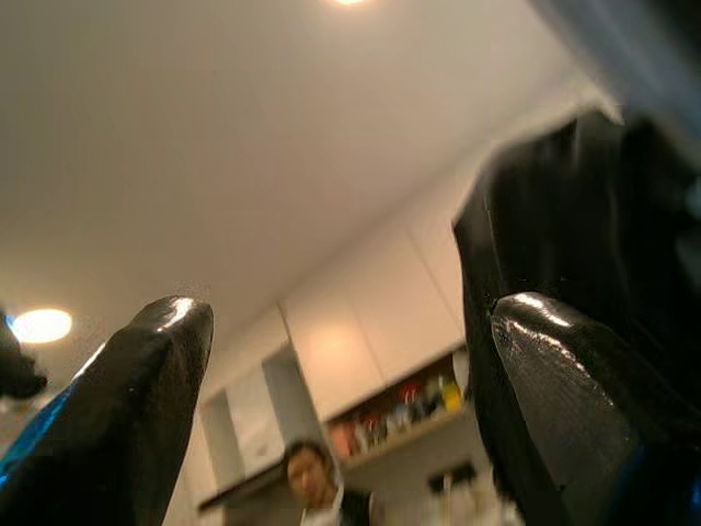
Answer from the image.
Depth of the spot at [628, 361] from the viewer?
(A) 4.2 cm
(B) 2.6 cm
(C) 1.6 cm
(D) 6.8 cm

D

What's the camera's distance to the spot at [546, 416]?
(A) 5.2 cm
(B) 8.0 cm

B

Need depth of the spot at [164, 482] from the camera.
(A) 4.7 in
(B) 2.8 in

B

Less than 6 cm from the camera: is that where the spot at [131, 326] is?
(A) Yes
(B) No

B

